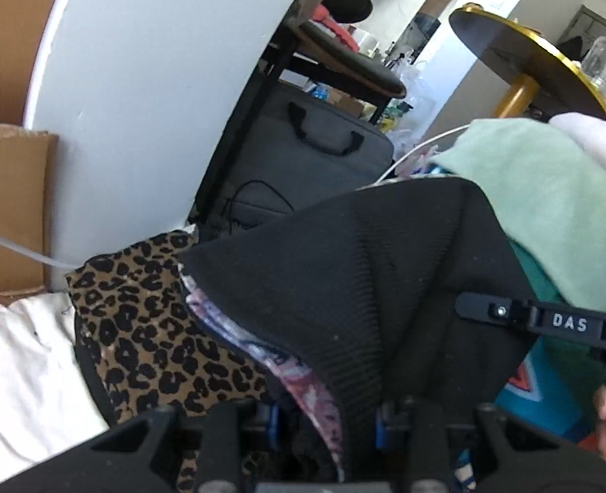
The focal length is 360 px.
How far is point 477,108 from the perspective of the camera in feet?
6.567

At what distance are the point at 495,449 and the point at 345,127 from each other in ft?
2.327

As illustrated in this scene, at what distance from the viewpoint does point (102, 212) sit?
368 mm

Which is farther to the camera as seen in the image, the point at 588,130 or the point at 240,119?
the point at 240,119

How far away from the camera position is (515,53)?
0.689m

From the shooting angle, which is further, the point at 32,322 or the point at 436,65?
the point at 436,65

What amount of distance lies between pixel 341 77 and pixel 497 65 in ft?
1.958

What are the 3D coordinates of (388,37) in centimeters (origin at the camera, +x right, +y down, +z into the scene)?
(71.2, -186.2, 271.5)

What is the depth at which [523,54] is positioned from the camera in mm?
648

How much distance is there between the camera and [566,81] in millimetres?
588

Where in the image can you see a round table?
(521, 54)

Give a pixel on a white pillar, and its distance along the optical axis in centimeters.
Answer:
[142, 78], 31.1 centimeters

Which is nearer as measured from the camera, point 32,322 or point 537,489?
point 537,489

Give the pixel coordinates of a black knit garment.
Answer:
(375,267)

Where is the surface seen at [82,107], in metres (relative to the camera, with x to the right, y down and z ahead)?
(-0.214, -0.142, 0.284)

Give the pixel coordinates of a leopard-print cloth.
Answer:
(152, 325)

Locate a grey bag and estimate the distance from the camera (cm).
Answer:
(307, 150), 69.7 cm

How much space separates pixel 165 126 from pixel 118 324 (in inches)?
8.50

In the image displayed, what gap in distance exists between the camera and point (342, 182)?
2.484 feet

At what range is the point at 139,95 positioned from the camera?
0.321 meters

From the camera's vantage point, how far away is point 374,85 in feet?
2.133

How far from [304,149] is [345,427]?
64.4cm
